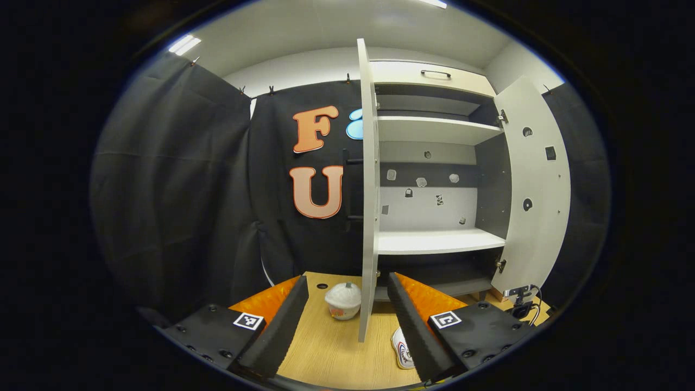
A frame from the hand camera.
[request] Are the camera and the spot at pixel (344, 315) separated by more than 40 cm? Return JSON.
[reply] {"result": true}
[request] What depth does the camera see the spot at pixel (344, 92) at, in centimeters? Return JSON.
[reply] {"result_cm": 92.9}
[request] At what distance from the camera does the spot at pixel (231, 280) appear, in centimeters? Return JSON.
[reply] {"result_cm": 77.5}
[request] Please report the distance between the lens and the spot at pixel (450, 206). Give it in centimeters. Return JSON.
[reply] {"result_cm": 66.4}
